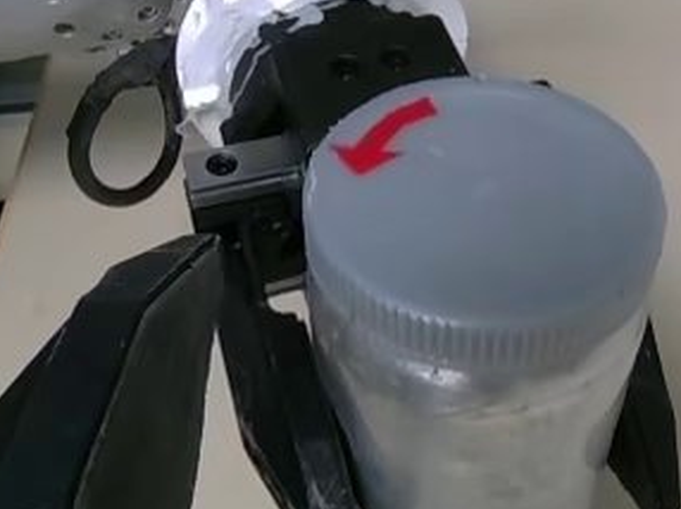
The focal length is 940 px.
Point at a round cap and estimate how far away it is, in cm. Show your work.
Pixel: (484, 215)
Edges: (303, 214), (662, 232)
Size in the image = √((662 − 303)² + (232 − 214)²) = 359 px
Physical size ≈ 4.8 cm
Distance = focal length × physical size / size in the image = 940 × 4.8 / 359 = 12.6 cm
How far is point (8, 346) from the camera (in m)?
0.298
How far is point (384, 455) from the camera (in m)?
0.140
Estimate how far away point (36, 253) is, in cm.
32.8
